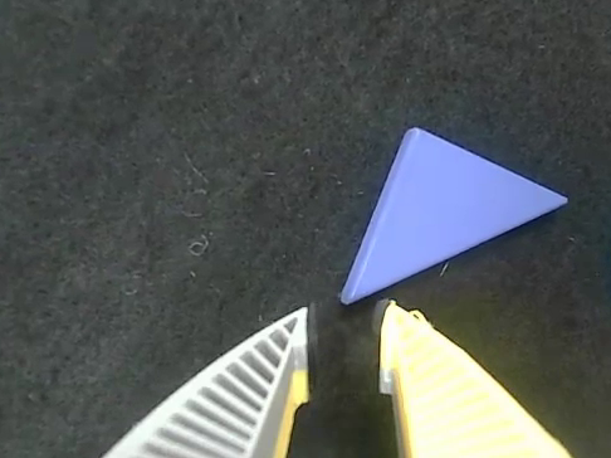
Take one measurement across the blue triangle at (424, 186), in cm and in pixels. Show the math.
Real size ≈ 3.3 cm
Edges: (403, 140), (456, 254)
Size in pixels = √((456 − 403)² + (254 − 140)²) = 126 px
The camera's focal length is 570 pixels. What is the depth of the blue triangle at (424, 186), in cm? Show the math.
Depth = focal length × real size ÷ size in pixels = 570 × 3.3 ÷ 126 = 14.9 cm
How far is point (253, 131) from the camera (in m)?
0.146
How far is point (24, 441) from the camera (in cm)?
13.6
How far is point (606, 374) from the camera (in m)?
0.165
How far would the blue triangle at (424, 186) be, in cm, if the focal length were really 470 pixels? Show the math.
Depth = focal length × real size ÷ size in pixels = 470 × 3.3 ÷ 126 = 12.3 cm
